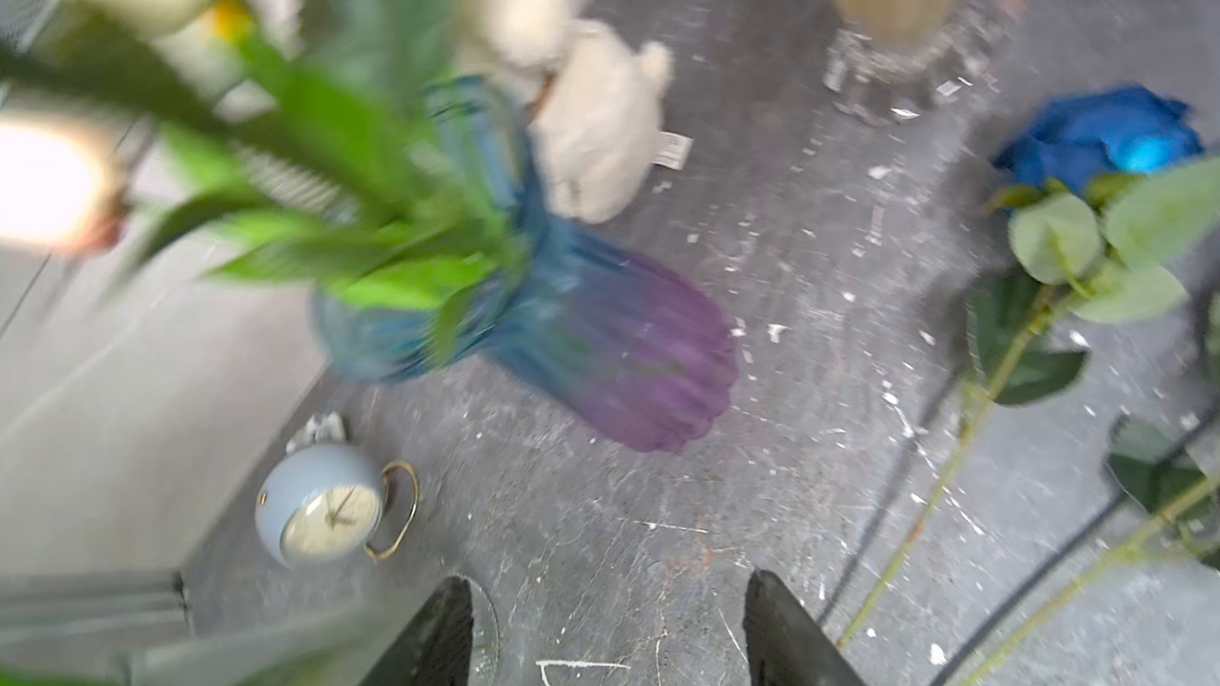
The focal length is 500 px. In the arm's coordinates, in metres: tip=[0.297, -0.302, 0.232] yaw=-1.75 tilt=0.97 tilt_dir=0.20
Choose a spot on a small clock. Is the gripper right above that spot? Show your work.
Small clock: pixel (324, 491)
Spot straight below the gripper: (801, 572)
Gap right in the image: about -0.323 m
Gap up in the image: about 0.049 m
Image right, in the arm's axes = (cos(yaw), sin(yaw)) = (cos(-1.75), sin(-1.75)) = (-0.178, -0.984)
Image up, in the arm's axes = (-sin(yaw), cos(yaw)) = (0.984, -0.178)
Move = gap right * image right + gap up * image up = -0.323 * (-0.178, -0.984) + 0.049 * (0.984, -0.178) = (0.106, 0.309) m
New position = tip + move = (0.297, -0.302) + (0.106, 0.309) = (0.403, 0.007) m
Length of the move = sqrt(0.106^2 + 0.309^2) = 0.327 m
Lined up (within 0.02 m)? 0.327 >= 0.02, so no
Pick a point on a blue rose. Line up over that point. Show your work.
Blue rose: pixel (1119, 129)
Spot straight below the gripper: (801, 572)
Gap right in the image: about 0.163 m
Gap up in the image: about 0.163 m
Image right, in the arm's axes = (cos(yaw), sin(yaw)) = (cos(-1.75), sin(-1.75)) = (-0.178, -0.984)
Image up, in the arm's axes = (-sin(yaw), cos(yaw)) = (0.984, -0.178)
Move = gap right * image right + gap up * image up = 0.163 * (-0.178, -0.984) + 0.163 * (0.984, -0.178) = (0.131, -0.189) m
New position = tip + move = (0.297, -0.302) + (0.131, -0.189) = (0.428, -0.491) m
Length of the move = sqrt(0.131^2 + (-0.189)^2) = 0.230 m
Lined up already (within 0.02 m)? 0.230 >= 0.02, so no
